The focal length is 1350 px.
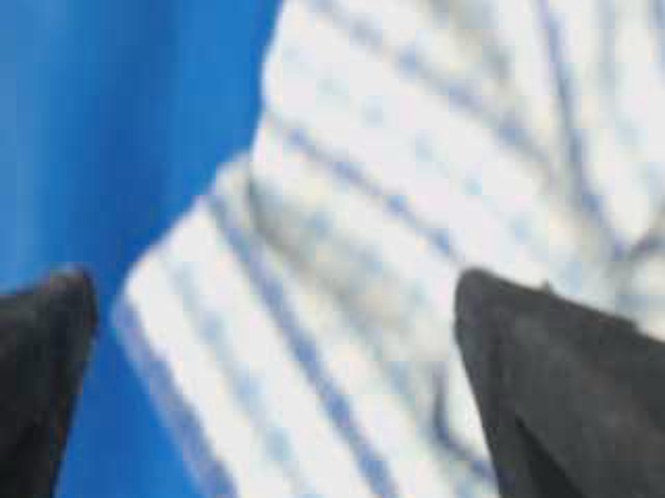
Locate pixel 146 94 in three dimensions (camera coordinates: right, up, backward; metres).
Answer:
(-0.043, 0.036, -0.314)

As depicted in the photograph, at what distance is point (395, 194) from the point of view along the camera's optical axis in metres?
0.304

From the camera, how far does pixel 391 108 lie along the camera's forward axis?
307 millimetres

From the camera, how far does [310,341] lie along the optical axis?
0.961ft

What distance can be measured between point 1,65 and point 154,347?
0.078 metres

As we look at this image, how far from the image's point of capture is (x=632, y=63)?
1.018 feet

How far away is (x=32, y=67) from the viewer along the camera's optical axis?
1.028ft

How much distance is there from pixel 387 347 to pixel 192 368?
43mm

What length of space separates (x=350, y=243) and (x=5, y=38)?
0.095 m

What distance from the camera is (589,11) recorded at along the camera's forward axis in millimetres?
315

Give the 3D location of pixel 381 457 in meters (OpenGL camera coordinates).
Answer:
(0.010, -0.044, -0.286)

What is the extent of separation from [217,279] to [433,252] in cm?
4.8

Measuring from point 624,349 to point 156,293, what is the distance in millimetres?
194

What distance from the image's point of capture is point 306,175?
0.308 meters

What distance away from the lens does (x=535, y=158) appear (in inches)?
11.74

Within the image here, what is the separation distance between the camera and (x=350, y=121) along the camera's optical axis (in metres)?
0.309

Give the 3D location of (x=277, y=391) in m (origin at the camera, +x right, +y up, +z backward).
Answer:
(-0.012, -0.030, -0.289)

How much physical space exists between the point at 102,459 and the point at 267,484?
36 millimetres
